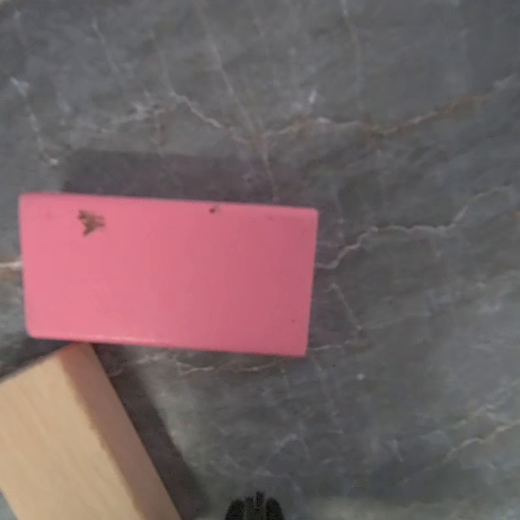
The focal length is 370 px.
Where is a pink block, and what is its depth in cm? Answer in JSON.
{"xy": [138, 271], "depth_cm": 7.6}
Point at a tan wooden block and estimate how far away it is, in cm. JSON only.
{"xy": [49, 430], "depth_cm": 8.4}
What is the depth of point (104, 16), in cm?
8.1
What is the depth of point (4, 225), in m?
0.090
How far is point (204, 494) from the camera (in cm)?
10.3
